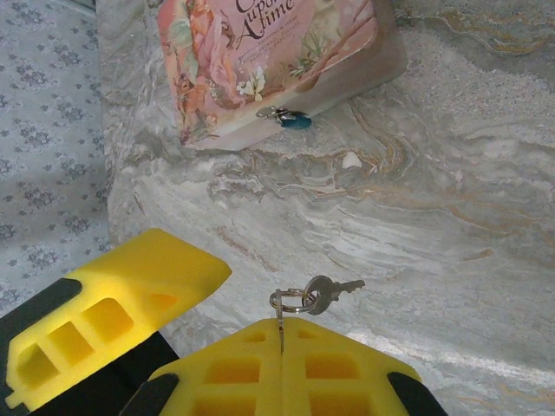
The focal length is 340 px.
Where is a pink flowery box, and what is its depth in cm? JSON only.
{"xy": [255, 67], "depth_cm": 32.3}
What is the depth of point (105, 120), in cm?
66.1
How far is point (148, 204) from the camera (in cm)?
58.5
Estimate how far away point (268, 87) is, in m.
0.313
